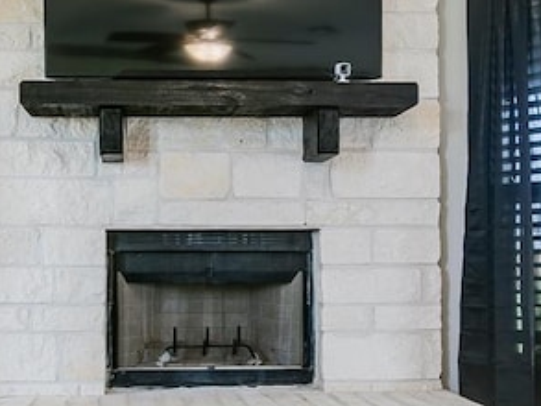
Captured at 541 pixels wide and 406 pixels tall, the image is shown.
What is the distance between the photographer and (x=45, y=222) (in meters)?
2.99

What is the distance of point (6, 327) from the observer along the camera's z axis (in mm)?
2918

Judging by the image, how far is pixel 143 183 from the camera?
308 centimetres

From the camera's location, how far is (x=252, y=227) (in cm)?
318

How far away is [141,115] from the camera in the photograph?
9.98ft

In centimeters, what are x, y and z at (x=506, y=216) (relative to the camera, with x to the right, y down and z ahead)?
(93, 6, 314)

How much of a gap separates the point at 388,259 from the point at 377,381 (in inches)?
20.2

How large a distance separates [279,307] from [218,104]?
3.18ft

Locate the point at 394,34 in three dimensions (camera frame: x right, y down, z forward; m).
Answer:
(0.51, -0.71, 3.32)

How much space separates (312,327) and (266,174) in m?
0.69

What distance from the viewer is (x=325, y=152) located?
302cm

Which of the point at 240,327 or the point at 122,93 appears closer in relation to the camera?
the point at 122,93

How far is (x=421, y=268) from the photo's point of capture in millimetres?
3269

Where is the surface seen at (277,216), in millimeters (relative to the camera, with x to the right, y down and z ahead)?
(25, 60, 3174)

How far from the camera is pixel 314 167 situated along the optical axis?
322cm

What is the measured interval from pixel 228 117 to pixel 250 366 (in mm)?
1065

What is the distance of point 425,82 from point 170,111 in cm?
111

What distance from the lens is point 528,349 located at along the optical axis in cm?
306

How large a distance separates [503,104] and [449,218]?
0.52 meters
